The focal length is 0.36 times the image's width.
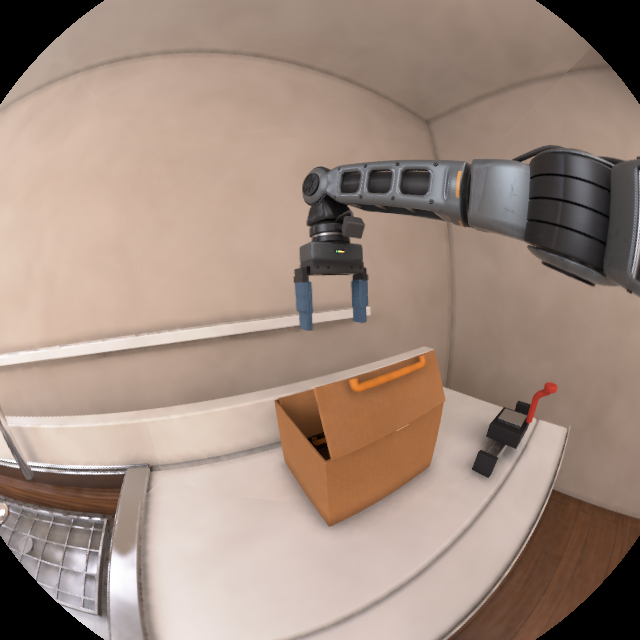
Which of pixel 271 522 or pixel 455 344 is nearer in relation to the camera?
pixel 271 522

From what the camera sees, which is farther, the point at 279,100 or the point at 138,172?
the point at 279,100

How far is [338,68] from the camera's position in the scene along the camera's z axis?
2.632 ft

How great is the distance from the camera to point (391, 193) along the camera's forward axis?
238mm

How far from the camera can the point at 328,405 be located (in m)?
0.286

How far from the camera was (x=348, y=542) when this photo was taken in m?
0.261

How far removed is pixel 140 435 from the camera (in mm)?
390

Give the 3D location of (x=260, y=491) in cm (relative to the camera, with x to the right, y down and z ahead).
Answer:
(-12.6, 36.3, 38.8)

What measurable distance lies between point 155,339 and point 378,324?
1016 millimetres

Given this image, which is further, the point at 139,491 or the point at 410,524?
the point at 139,491

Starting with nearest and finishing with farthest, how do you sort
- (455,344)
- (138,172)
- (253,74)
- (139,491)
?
(139,491), (138,172), (253,74), (455,344)

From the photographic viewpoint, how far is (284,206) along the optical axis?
88.2 centimetres

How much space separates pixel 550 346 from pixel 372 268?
3.864ft

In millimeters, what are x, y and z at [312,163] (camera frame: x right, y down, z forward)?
(-35, -726, 911)

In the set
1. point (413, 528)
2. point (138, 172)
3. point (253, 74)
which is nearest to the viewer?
point (413, 528)

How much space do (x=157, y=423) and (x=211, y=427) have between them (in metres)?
0.136

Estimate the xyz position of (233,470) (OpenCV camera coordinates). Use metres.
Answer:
(-0.206, 0.359, 0.448)

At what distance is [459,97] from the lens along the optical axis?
878 millimetres

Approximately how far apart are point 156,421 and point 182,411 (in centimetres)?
7.2

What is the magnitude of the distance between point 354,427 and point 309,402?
0.207 metres

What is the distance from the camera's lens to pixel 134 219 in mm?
608

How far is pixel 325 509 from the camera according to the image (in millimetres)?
297

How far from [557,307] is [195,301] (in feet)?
5.871
